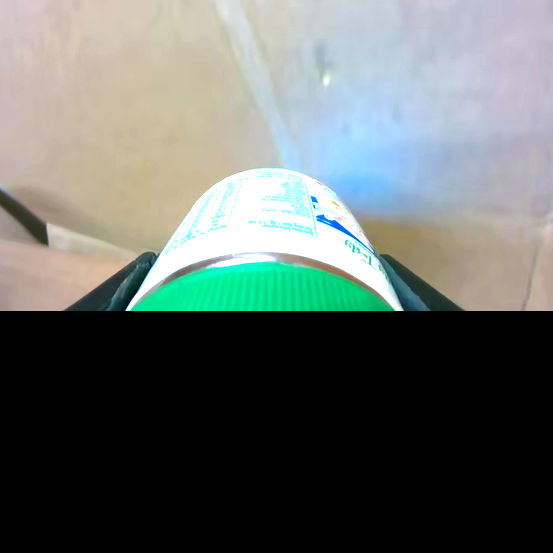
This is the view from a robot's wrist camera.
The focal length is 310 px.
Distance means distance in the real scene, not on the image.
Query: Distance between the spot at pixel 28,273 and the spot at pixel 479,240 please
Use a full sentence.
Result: The direct distance between the spot at pixel 28,273 and the spot at pixel 479,240 works out to 621 mm.
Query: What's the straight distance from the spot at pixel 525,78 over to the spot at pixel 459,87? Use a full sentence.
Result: The vector from the spot at pixel 525,78 to the spot at pixel 459,87 has a length of 22 mm.
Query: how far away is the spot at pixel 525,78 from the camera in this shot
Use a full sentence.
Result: The camera is separated from the spot at pixel 525,78 by 120 mm.
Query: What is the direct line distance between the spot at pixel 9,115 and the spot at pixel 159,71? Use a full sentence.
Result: Between the spot at pixel 9,115 and the spot at pixel 159,71, the distance is 231 mm.
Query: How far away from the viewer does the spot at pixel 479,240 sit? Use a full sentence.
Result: Measured from the camera, the spot at pixel 479,240 is 181 mm away.
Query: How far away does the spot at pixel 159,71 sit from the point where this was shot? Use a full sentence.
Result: In this image, the depth of the spot at pixel 159,71 is roughly 188 mm.
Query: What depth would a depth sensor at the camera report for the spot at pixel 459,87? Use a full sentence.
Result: The estimated depth of the spot at pixel 459,87 from the camera is 131 mm.
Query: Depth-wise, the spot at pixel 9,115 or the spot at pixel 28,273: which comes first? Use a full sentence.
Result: Between the spot at pixel 9,115 and the spot at pixel 28,273, the lens is nearest to the spot at pixel 9,115.
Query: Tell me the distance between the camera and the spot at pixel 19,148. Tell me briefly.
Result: The spot at pixel 19,148 sits 345 mm from the camera.
